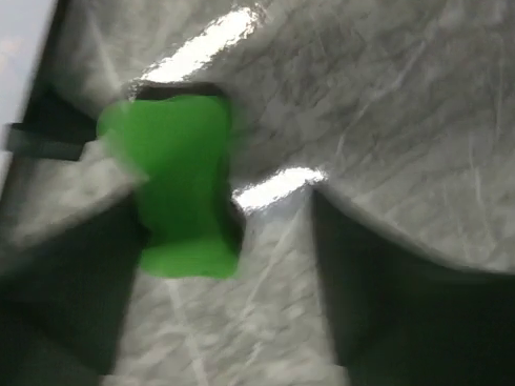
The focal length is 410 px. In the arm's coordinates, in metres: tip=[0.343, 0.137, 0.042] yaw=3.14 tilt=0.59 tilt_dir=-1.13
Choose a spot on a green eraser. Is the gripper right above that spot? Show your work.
Green eraser: pixel (176, 139)
Going straight down, the gripper lands at: (227, 189)
Error right in the picture ≈ -0.009 m
Error up in the picture ≈ 0.025 m
Picture right, in the arm's axes = (cos(yaw), sin(yaw)) = (cos(3.14), sin(3.14)) = (-1.000, 0.002)
Picture up, in the arm's axes = (-sin(yaw), cos(yaw)) = (-0.002, -1.000)
Move = error right × picture right + error up × picture up = -0.009 × (-1.000, 0.002) + 0.025 × (-0.002, -1.000) = (0.009, -0.025) m
Target = tip + move = (0.343, 0.137) + (0.009, -0.025) = (0.352, 0.112) m
Length of the move = √(0.009² + (-0.025)²) = 0.027 m
Lined up (within 0.02 m)? 0.027 ≥ 0.02, so no
